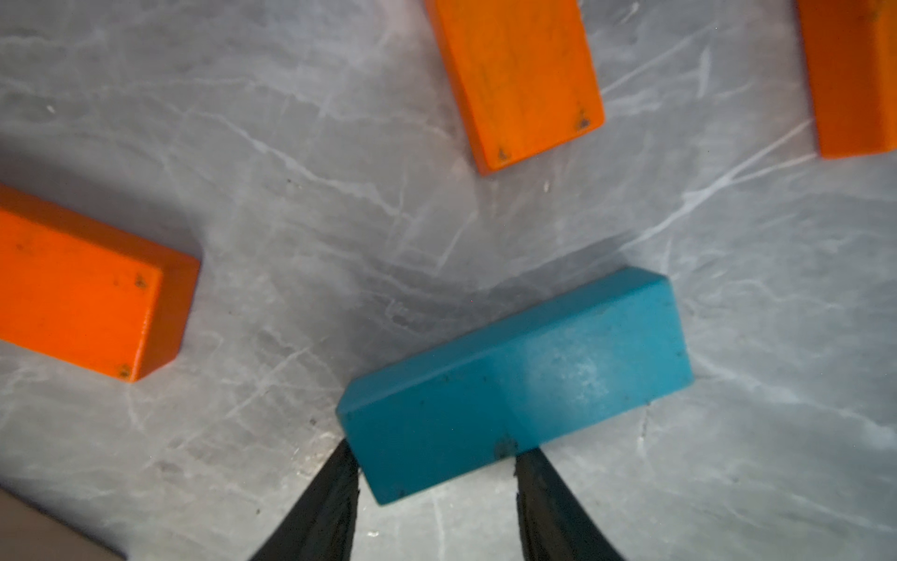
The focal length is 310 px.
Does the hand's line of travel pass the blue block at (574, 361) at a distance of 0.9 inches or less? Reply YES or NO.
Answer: NO
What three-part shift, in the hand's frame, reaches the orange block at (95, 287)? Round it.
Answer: 3 inches left, 2 inches up, 0 inches forward
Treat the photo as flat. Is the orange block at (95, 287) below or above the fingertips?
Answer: above
